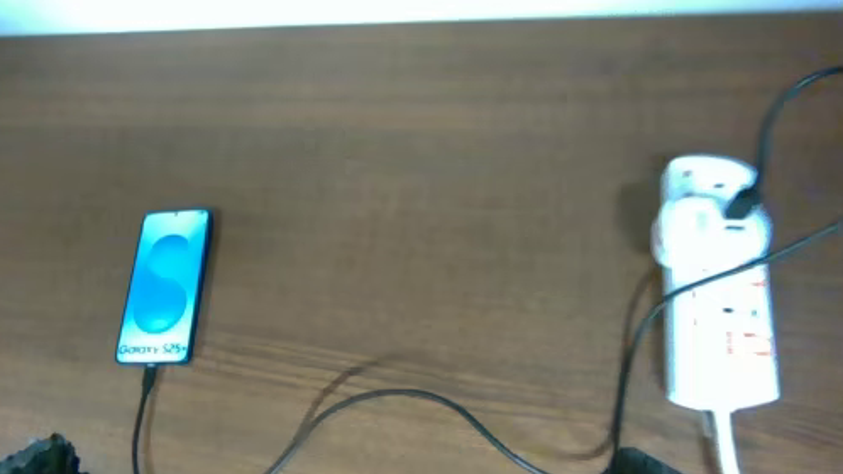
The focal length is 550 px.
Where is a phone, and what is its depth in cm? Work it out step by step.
Position in the image: (175, 231)
Edge pixels: (152, 363), (177, 211)
Size in pixels = sqrt((177 - 152)^2 + (363 - 211)^2) = 154 px
Actual size ≈ 15.5 cm
Depth = focal length * actual size / size in pixels = 550 * 15.5 / 154 = 55.4 cm
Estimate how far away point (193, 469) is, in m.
0.463
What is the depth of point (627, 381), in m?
0.424
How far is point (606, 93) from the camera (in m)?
0.537
